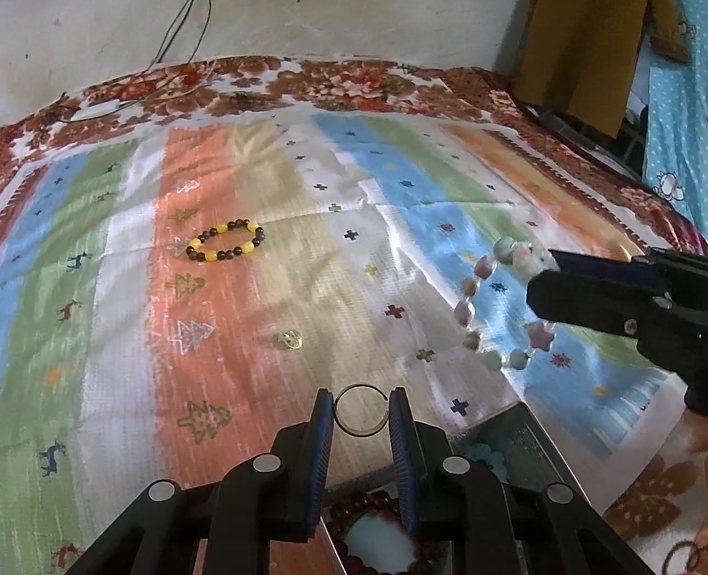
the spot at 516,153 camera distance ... 80.7 centimetres
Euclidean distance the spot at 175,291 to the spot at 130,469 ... 18.0 centimetres
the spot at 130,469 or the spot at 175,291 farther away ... the spot at 175,291
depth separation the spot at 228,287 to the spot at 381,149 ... 29.6 centimetres
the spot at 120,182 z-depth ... 44.6 centimetres
